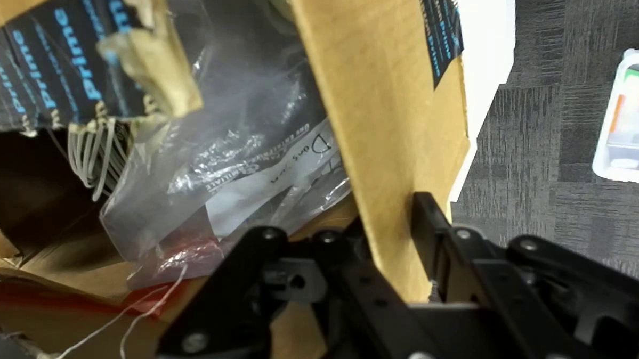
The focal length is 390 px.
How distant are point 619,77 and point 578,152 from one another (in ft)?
0.972

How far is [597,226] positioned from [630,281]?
1463mm

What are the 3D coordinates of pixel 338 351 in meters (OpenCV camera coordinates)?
(0.004, 0.037, 0.083)

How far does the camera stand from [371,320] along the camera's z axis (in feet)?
0.273

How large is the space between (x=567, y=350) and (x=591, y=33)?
49.21 inches

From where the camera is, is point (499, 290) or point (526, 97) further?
point (526, 97)

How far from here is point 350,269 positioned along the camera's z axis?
0.104 metres

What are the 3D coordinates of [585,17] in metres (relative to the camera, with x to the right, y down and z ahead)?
(0.703, -0.427, 1.019)

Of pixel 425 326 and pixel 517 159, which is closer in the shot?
pixel 425 326

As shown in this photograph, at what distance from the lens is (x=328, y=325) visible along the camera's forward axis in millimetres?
120

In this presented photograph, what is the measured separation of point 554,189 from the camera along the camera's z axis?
129.9 cm

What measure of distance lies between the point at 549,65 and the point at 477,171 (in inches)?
16.67

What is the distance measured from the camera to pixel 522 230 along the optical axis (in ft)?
4.705

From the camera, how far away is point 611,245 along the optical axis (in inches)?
51.07

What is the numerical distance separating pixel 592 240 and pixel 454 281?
1.516m

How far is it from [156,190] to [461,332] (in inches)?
7.11

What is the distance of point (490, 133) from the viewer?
4.276 feet

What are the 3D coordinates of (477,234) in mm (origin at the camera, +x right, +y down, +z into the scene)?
(53, 19, 130)

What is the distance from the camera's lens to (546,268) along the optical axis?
11.0 centimetres

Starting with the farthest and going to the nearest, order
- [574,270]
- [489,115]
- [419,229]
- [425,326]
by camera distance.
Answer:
[489,115] > [419,229] > [574,270] > [425,326]

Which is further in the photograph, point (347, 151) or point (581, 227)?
point (581, 227)

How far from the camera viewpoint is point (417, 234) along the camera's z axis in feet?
0.500

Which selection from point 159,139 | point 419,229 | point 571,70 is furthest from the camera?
point 571,70
